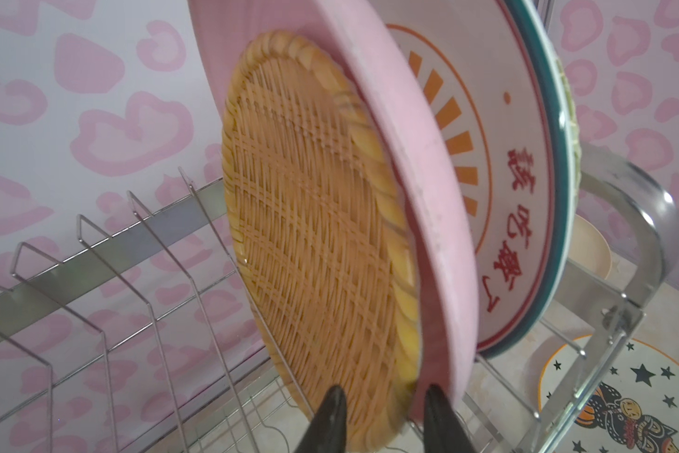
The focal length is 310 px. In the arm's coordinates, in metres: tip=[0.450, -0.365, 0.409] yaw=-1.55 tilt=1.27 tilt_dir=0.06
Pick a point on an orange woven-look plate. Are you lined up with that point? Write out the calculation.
Orange woven-look plate: pixel (317, 220)
Spot straight below the gripper: (383, 417)
Offset right in the picture ≈ -0.027 m
Offset up in the picture ≈ 0.074 m
Picture right, in the arm's axes = (cos(yaw), sin(yaw)) = (cos(-1.55), sin(-1.55)) = (0.021, -1.000)
Picture up, in the arm's axes = (-sin(yaw), cos(yaw)) = (1.000, 0.021)
Move = offset right × picture right + offset up × picture up = -0.027 × (0.021, -1.000) + 0.074 × (1.000, 0.021) = (0.073, 0.029) m
Target = tip + move = (0.450, -0.365) + (0.073, 0.029) = (0.523, -0.336) m
Length of the move = √(0.073² + 0.029²) = 0.079 m
Lined up (within 0.02 m)? 0.079 ≥ 0.02, so no
